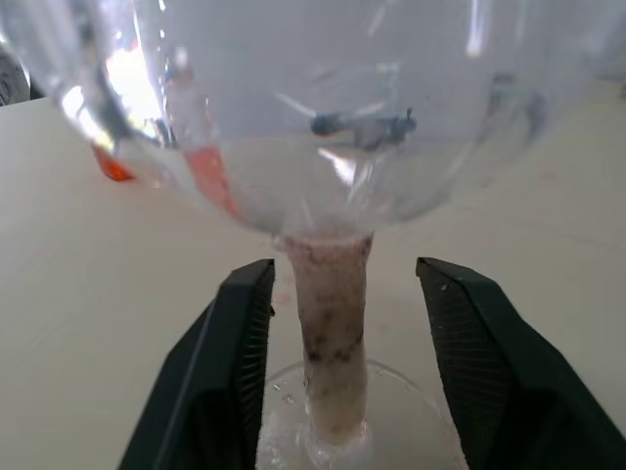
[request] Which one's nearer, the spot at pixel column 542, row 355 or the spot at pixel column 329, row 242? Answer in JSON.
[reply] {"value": "spot at pixel column 542, row 355"}
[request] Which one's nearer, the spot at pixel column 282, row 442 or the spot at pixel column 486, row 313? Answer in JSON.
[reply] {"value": "spot at pixel column 486, row 313"}
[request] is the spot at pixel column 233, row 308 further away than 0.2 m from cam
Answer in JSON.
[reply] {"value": false}
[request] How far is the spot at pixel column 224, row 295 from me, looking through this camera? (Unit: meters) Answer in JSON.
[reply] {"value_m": 0.074}
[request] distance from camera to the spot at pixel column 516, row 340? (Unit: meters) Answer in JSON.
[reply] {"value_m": 0.062}
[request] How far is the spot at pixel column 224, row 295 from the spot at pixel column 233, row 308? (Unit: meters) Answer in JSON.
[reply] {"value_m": 0.005}
